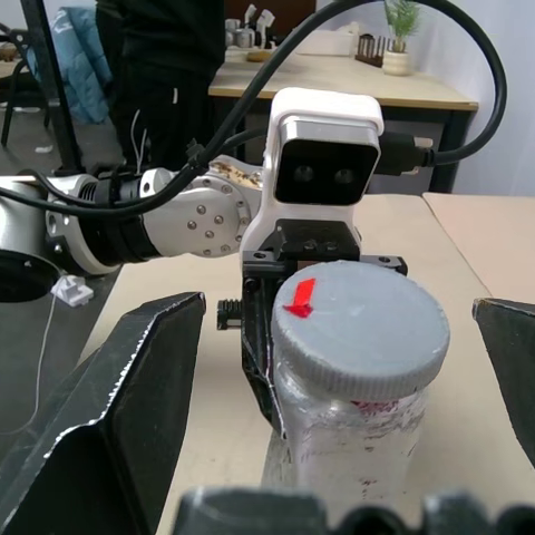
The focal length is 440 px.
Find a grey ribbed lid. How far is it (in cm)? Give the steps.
Pixel: (371, 342)
Endpoints: (272, 331), (448, 331)
Span in the image = 448 - 272 = 176 px
Actual span ~ 4.2 cm
Distance from the camera = focal length * actual span / span in the image = 440 * 4.2 / 176 = 10.5 cm
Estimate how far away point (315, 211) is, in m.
0.195
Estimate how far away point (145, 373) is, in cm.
6.8
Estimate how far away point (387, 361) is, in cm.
9.8
